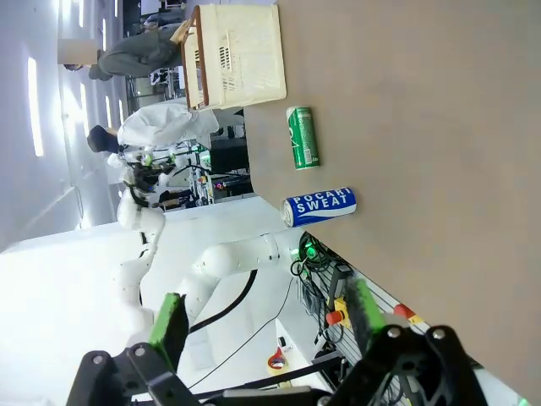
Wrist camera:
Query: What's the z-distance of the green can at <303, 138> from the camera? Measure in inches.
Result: Around 24.0 in.
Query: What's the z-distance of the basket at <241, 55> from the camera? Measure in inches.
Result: Around 25.4 in.
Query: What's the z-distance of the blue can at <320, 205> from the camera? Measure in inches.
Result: Around 20.2 in.
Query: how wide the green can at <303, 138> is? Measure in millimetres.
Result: Approximately 56 mm.
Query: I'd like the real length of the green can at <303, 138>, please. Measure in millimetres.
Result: Maybe 129 mm.
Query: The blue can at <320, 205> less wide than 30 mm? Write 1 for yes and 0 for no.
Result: 0
